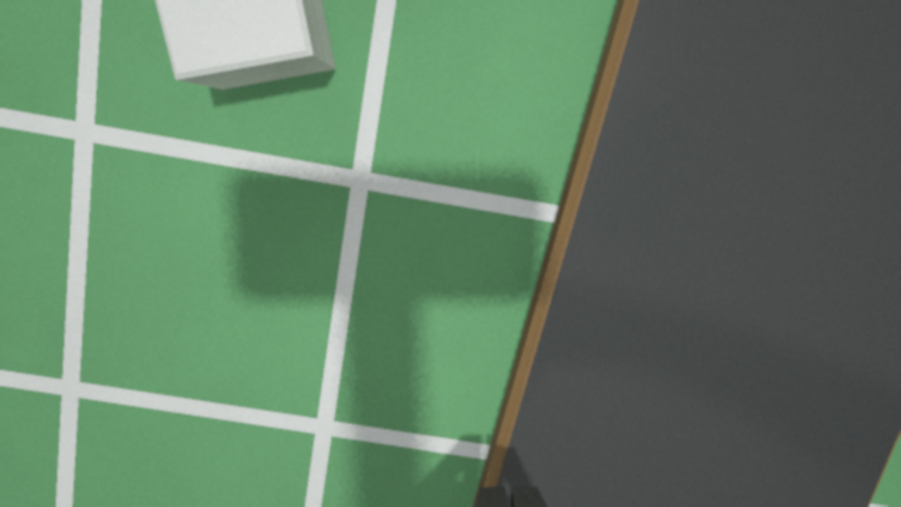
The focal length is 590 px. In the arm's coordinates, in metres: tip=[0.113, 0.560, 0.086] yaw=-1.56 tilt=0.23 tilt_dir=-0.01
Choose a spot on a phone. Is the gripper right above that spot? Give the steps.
Phone: at (721, 268)
Where the gripper would land: (493, 417)
Gap right in the picture ≈ 0.040 m
Gap up in the picture ≈ 0.033 m
Picture right, in the arm's axes = (cos(yaw), sin(yaw)) = (cos(-1.56), sin(-1.56)) = (0.011, -1.000)
Picture up, in the arm's axes = (-sin(yaw), cos(yaw)) = (1.000, 0.011)
Move = gap right * picture right + gap up * picture up = 0.040 * (0.011, -1.000) + 0.033 * (1.000, 0.011) = (0.033, -0.040) m
Goal = tip + move = (0.113, 0.560) + (0.033, -0.040) = (0.146, 0.520) m
Length of the move = sqrt(0.033^2 + (-0.040)^2) = 0.052 m
Lined up (within 0.02 m)? 0.052 >= 0.02, so no
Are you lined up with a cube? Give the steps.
Cube: at (245, 40)
Where the gripper would land: (493, 417)
Gap right in the picture ≈ -0.039 m
Gap up in the picture ≈ 0.070 m
Picture right, in the arm's axes = (cos(yaw), sin(yaw)) = (cos(-1.56), sin(-1.56)) = (0.011, -1.000)
Picture up, in the arm's axes = (-sin(yaw), cos(yaw)) = (1.000, 0.011)
Move = gap right * picture right + gap up * picture up = -0.039 * (0.011, -1.000) + 0.070 * (1.000, 0.011) = (0.070, 0.040) m
Goal = tip + move = (0.113, 0.560) + (0.070, 0.040) = (0.183, 0.600) m
Length of the move = sqrt(0.070^2 + 0.040^2) = 0.081 m
Lined up (within 0.02 m)? 0.081 >= 0.02, so no
